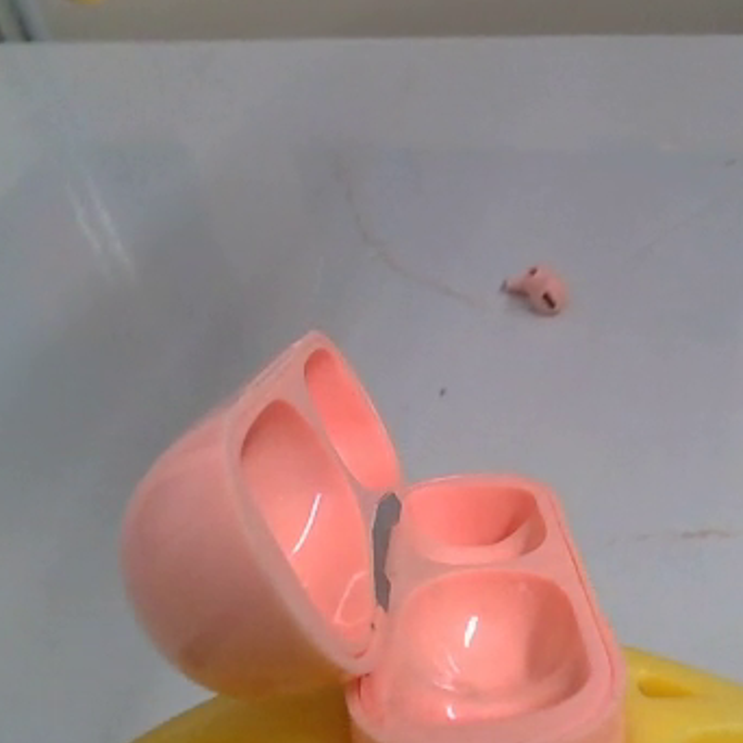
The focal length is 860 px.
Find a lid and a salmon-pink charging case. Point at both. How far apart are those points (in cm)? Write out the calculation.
Lid: pixel (248, 563), depth ≈ 5.5 cm
Salmon-pink charging case: pixel (470, 648), depth ≈ 7.2 cm
Difference in the image plane ≈ 1.8 cm
Depth difference = 7.2 - 5.5 = 1.7 cm
Straight-line distance = √(difference in the image plane² + depth difference²) = √(1.8² + 1.7²) = 2.5 cm
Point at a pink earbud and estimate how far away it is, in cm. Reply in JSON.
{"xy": [537, 285], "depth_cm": 36.6}
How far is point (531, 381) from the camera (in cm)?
34.0
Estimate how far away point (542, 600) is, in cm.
7.5
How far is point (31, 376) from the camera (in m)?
0.372
